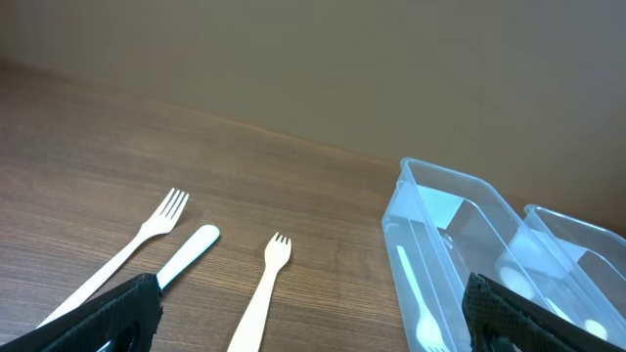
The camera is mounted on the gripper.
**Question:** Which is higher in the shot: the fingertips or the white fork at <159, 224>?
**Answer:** the white fork at <159, 224>

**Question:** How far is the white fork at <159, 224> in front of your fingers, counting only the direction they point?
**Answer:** around 0.203 m

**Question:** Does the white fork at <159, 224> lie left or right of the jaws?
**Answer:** left

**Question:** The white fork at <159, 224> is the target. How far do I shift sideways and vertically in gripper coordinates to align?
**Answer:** left 0.159 m / down 0.117 m

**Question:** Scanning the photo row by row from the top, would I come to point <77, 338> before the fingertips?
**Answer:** no

